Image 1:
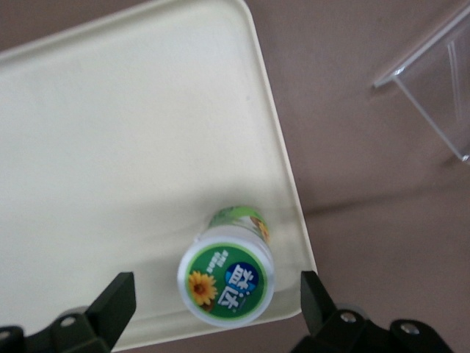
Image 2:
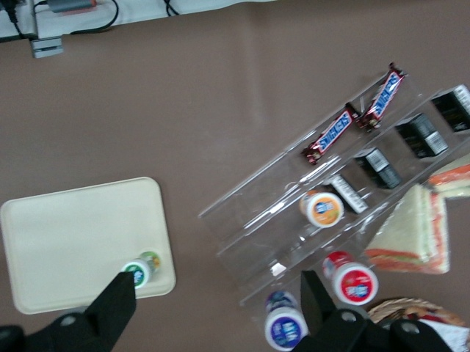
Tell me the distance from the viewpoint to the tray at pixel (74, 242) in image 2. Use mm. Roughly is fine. 642 mm
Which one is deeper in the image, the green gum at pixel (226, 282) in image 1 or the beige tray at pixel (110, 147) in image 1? the beige tray
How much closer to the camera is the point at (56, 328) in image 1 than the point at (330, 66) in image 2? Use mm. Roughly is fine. 511 mm
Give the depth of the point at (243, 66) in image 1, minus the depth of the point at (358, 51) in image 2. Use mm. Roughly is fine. -378 mm
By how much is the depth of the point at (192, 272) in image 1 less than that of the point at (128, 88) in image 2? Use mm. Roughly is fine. 471 mm
